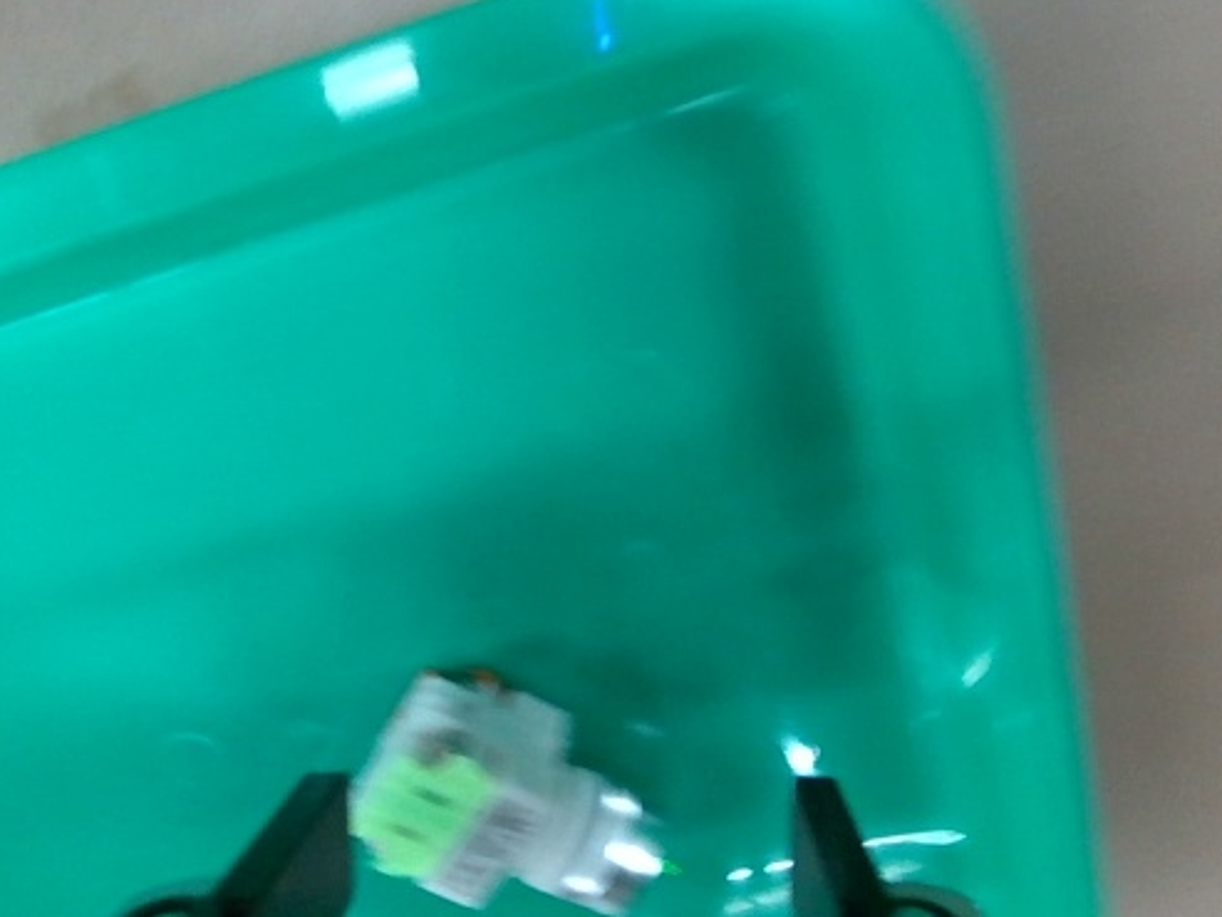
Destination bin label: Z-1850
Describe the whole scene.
A glossy green tray with a rounded corner rests on a greyish-beige surface. Inside it, near the bottom of the view, is a small whitish object with a bright yellow-green patch and a shiny silver end. Two dark gripper fingers reach in from the bottom edge, and the picture is somewhat blurry.
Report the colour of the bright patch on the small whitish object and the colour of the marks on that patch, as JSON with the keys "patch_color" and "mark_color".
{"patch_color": "yellow-green", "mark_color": "dark"}
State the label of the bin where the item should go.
Bin Z-1850
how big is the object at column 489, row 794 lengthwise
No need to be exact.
I'd say 74 mm.
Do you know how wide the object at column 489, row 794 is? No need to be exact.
About 48 mm.
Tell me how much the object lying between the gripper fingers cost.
The photo doesn't show what it cost, so I can't tell.
